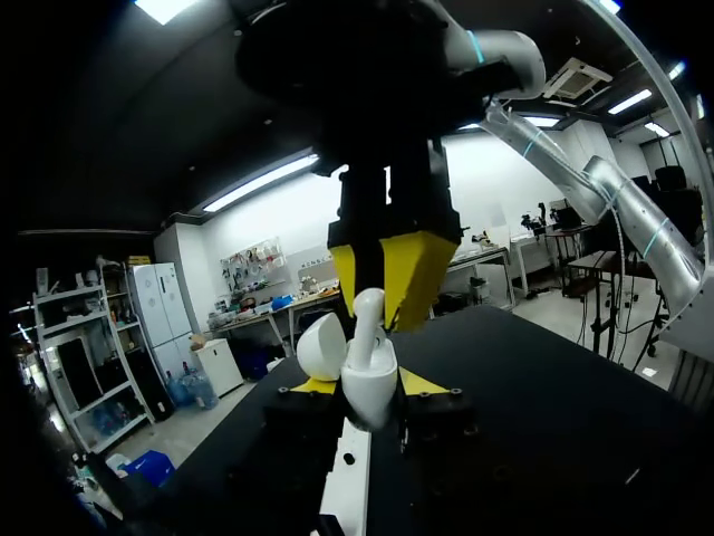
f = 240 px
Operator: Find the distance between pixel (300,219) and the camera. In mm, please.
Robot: 3158 millimeters
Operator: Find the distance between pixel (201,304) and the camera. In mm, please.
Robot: 2926 millimeters
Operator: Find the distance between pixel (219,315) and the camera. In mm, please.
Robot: 2786 millimeters
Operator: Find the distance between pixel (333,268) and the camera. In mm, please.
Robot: 3130 millimeters
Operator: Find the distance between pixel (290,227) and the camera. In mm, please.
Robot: 3175 millimeters
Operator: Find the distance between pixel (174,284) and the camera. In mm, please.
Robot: 2563 millimeters
